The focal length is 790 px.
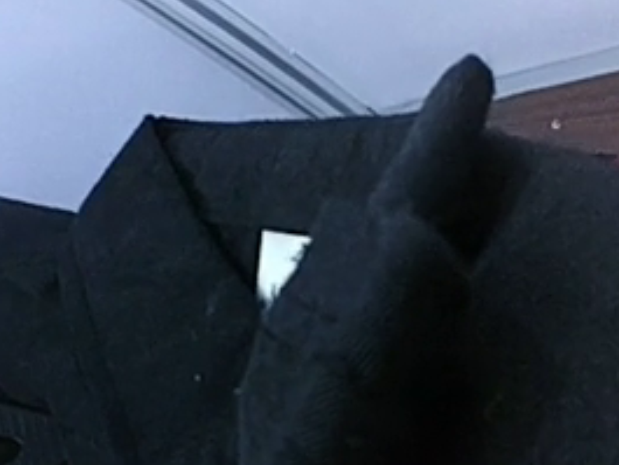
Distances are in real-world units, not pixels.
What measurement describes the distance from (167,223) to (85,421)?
57 millimetres

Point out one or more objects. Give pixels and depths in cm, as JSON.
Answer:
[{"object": "black shirt", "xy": [545, 398], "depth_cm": 9.3}]

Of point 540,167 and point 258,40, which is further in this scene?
point 258,40

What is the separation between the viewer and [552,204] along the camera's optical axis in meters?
0.10

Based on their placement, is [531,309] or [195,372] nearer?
[531,309]

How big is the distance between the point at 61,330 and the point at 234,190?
6.2 cm

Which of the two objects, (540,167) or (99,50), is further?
(99,50)

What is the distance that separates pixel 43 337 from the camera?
0.22m

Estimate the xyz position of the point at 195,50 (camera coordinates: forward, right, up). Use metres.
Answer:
(0.628, -0.091, 0.148)

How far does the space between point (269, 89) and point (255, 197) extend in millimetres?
456

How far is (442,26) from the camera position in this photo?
20.25 inches

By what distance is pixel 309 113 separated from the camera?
0.65 meters

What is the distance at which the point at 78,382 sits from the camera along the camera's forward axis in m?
0.20

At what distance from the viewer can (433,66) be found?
559 mm

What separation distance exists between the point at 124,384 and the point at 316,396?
12.8 centimetres

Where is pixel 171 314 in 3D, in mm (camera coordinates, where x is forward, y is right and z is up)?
(202, -36, -21)

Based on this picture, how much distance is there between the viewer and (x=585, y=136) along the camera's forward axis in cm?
41.3

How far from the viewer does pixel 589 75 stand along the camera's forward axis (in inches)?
17.22
